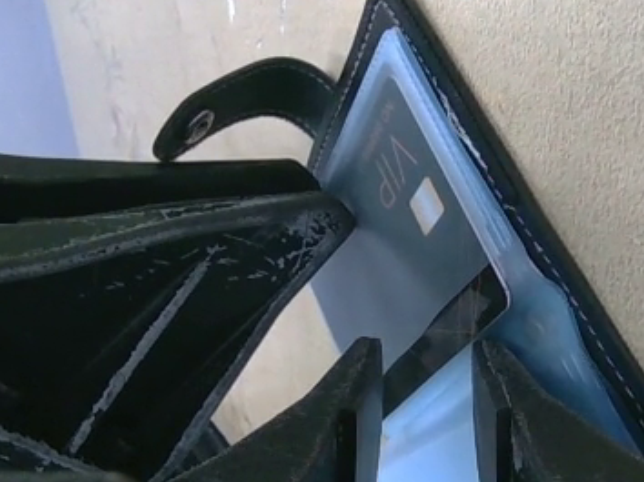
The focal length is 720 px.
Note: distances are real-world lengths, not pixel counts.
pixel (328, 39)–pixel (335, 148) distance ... 1.1 in
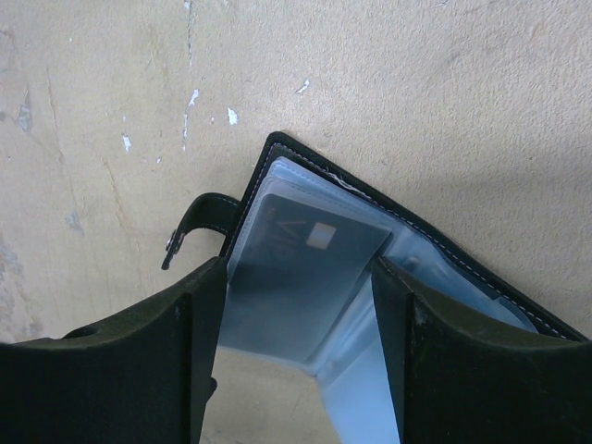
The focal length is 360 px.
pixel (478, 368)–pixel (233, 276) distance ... 4.2 in
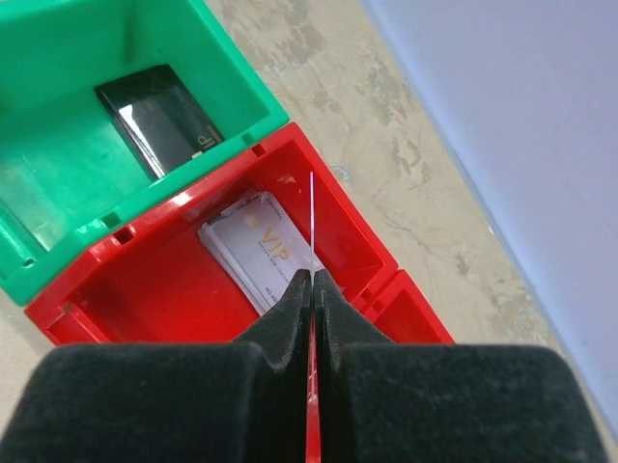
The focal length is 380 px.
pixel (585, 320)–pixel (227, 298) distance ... 16.0 in
